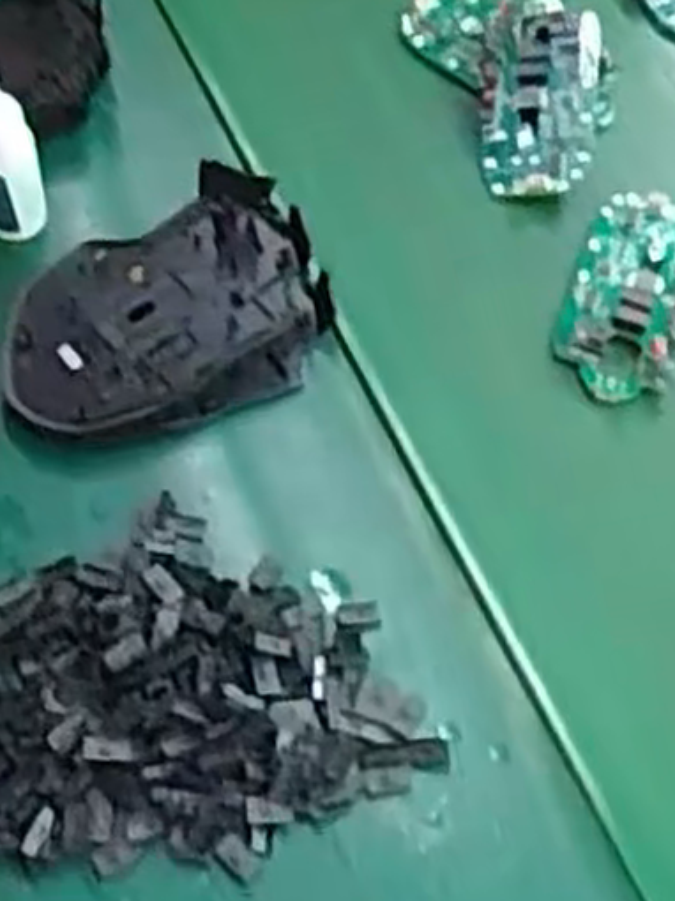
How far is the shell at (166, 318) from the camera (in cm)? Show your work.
Edges: (11, 314), (334, 312)
Actual span ≈ 11.4 cm
Span in pixels = √((334 - 11)² + (314 - 312)²) = 323 px
Focal length ≈ 1390 px
Distance from the camera = focal length × actual span / span in pixels = 1390 × 11.4 / 323 = 49.1 cm
